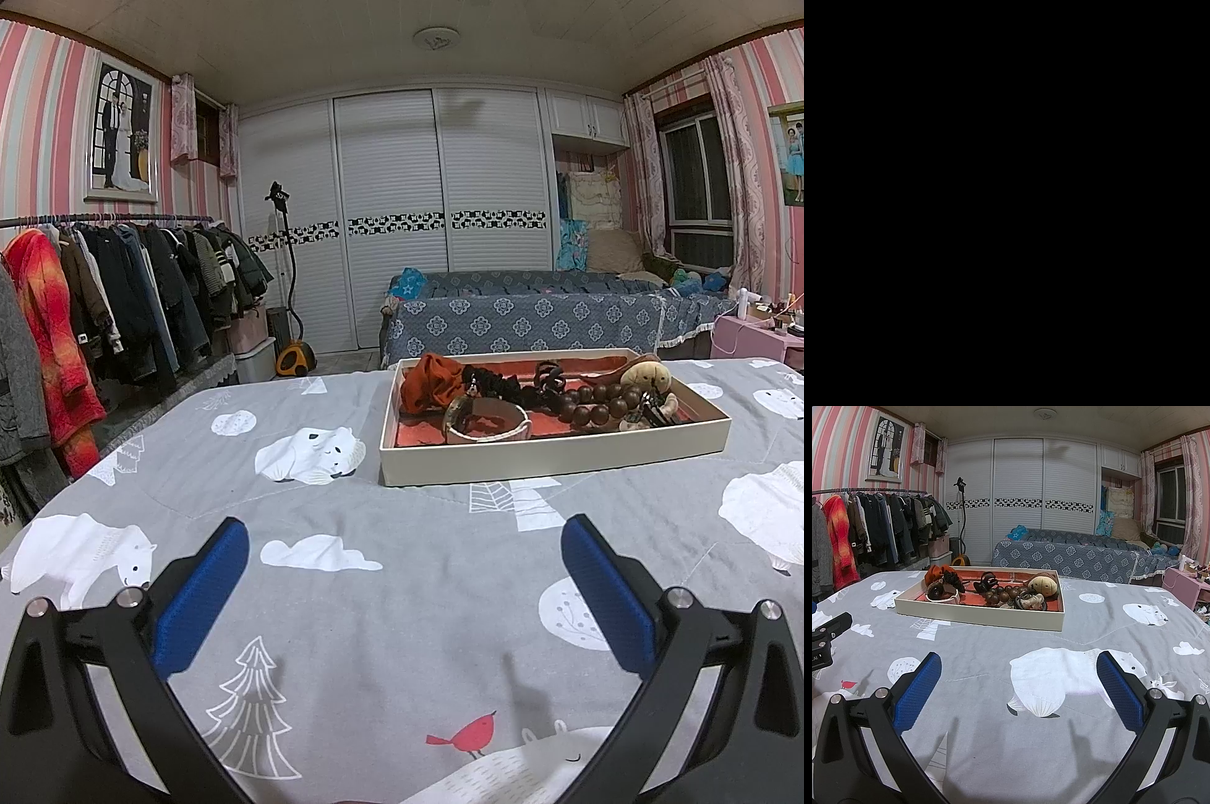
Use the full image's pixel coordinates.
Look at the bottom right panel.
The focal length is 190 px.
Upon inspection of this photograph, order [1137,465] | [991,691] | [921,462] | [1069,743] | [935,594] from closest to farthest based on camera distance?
[1069,743] < [991,691] < [935,594] < [921,462] < [1137,465]

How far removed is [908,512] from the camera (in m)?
1.64

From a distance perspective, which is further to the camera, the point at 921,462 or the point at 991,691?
the point at 921,462

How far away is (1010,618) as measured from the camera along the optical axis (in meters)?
0.30

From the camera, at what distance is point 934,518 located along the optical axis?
2222 millimetres

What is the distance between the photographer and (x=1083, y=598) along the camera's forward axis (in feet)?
1.35

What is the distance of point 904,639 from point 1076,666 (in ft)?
0.87

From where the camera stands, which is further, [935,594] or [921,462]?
[921,462]

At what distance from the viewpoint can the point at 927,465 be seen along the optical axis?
240.4cm

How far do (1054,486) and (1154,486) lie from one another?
184.5 centimetres

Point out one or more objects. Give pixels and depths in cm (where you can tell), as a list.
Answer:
- pale bangle [942, 595]
- orange scrunchie [934, 575]: 40.0 cm
- shallow cream tray [977, 617]: 31.1 cm

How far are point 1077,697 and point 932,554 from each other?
294.8 centimetres

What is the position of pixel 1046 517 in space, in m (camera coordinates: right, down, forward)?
(0.631, -1.597, 3.144)

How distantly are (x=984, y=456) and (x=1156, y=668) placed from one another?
12.742 ft

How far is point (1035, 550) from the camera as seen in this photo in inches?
58.47

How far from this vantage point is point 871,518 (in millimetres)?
1168

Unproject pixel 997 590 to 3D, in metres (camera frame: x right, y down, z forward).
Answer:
(-0.029, -0.032, 0.413)

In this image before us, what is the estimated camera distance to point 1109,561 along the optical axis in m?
1.43
